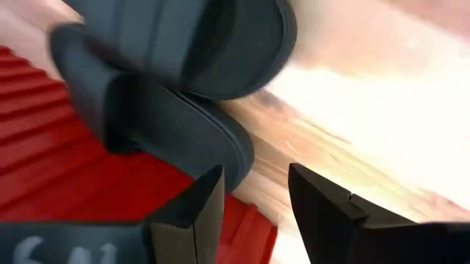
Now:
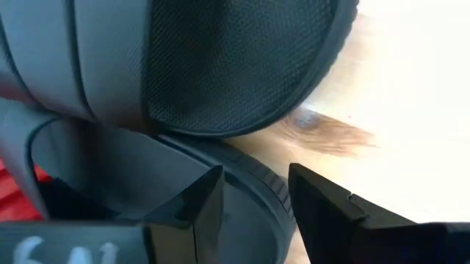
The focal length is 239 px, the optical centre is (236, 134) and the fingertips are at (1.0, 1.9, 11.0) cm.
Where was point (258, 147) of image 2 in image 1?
[238, 111]
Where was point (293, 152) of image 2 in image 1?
[258, 118]
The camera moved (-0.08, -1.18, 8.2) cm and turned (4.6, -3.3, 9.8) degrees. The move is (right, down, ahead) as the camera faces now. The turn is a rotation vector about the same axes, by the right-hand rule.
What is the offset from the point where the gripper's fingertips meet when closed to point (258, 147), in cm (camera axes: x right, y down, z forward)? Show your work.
In image 1: (238, 111)
Lens distortion: small
With the camera's turn undone = (238, 111) rotated by (-4.6, 3.3, -9.8) degrees = (249, 129)
Disparity in y = 129 − 147 = -18 px
Pixels from centre = 129 − 134 = -5 px
Depth = (focal length × move down − pixels from centre × move ahead) / disparity = (239 × (-1.18) − (-5) × 8.2) / (-18) = (-282.02 − (-41)) / (-18) = -241.02 / (-18) = 13.4 cm
Right of the camera = (x − centre x) × depth / focal length = (258 − 236) × 13.4 / 239 = 1.2 cm
Down from the camera = (y − centre y) × depth / focal length = (147 − 134) × 13.4 / 239 = 0.7 cm
From the fingertips = (right, down, depth) − fingertips = (1.2, 0.7, 13.4) − (1.0, 1.9, 11.0) = (0.2, -1.2, 2.4) cm
Between the fingers? no
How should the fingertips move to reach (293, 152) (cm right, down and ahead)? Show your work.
In image 1: (258, 118)
Lens distortion: small
With the camera's turn undone = (258, 118) rotated by (-4.6, 3.3, -9.8) degrees = (270, 132)
Disparity in x = 270 − 293 = -23 px
Pixels from centre = 270 − 236 = 34 px
Depth = (focal length × move right − pixels from centre × move ahead) / disparity = (239 × (-0.08) − 34 × 8.2) / (-23) = (-19.12 − 278.8) / (-23) = -297.92 / (-23) = 13.0 cm
Right of the camera = (x − centre x) × depth / focal length = (293 − 236) × 13.0 / 239 = 3.1 cm
Down from the camera = (y − centre y) × depth / focal length = (152 − 134) × 13.0 / 239 = 1.0 cm
From the fingertips = (right, down, depth) − fingertips = (3.1, 1.0, 13.0) − (1.0, 1.9, 11.0) = (2.1, -0.9, 2.0) cm
Between the fingers? no
